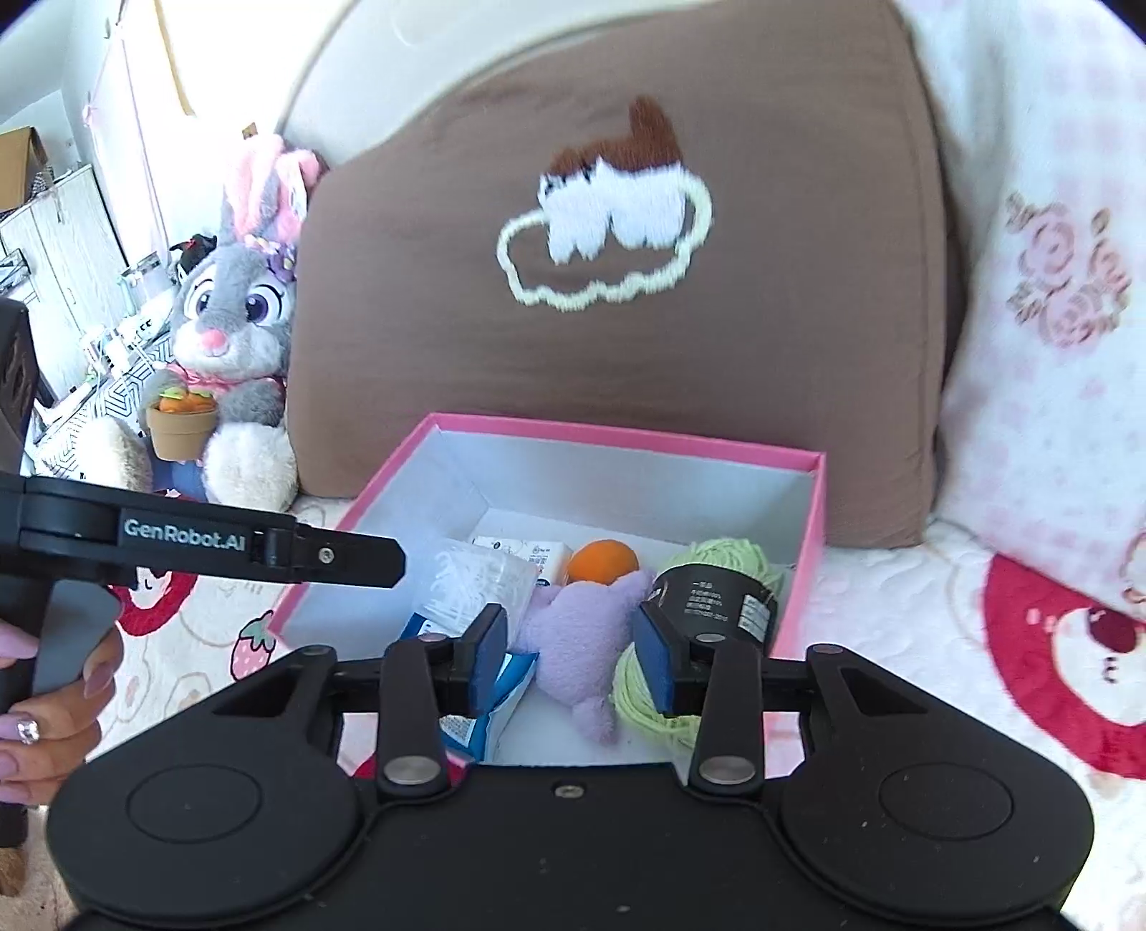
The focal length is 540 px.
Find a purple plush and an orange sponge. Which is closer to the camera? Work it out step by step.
Purple plush: at (581, 638), depth ≈ 30.3 cm
Orange sponge: at (602, 563), depth ≈ 34.1 cm
Depths: 30.3 < 34.1
Answer: purple plush
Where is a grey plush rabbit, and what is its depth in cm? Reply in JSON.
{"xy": [230, 323], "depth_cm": 49.7}
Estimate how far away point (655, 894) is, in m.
0.040
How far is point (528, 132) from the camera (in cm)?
29.5
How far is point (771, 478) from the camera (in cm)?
27.3
